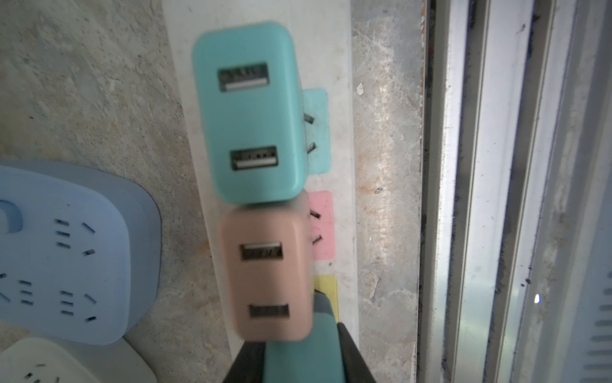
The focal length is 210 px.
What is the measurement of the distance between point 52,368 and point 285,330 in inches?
7.29

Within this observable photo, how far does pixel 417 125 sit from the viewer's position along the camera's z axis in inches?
4.78

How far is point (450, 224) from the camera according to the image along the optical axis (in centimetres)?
13.3

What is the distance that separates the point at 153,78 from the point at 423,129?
15.7 centimetres

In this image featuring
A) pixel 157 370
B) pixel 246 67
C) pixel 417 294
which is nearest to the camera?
pixel 246 67

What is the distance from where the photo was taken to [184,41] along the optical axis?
9.0 cm

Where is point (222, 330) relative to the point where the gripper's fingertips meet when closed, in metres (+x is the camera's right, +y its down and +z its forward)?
(-0.054, 0.039, 0.068)

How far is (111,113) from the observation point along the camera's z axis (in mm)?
128

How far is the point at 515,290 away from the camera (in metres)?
0.139

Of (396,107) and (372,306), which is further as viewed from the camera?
(372,306)

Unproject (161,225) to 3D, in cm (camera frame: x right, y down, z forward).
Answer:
(-9.0, 1.4, 14.4)

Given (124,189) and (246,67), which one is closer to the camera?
(246,67)

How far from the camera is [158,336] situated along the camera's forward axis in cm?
16.6

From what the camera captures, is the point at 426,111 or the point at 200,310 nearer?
the point at 426,111

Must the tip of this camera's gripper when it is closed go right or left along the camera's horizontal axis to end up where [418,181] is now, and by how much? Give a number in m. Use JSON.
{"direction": "right", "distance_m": 0.075}

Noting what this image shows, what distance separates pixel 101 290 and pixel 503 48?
248 millimetres

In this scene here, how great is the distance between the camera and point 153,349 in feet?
0.556

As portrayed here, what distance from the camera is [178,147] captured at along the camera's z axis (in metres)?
0.131

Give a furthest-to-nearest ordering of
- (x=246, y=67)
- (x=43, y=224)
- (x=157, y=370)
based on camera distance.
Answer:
(x=157, y=370)
(x=43, y=224)
(x=246, y=67)

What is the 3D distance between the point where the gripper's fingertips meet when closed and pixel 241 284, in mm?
45

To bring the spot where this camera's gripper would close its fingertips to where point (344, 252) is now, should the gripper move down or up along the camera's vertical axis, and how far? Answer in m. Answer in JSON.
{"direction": "up", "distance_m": 0.027}

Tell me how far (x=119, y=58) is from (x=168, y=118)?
1.51 inches

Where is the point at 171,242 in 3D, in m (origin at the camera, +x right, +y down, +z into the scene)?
(-0.085, 0.025, 0.146)

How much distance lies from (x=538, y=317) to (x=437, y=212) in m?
0.095

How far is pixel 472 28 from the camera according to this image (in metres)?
0.110

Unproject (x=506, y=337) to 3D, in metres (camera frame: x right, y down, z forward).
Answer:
(0.146, 0.086, 0.147)

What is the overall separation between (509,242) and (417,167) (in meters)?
0.074
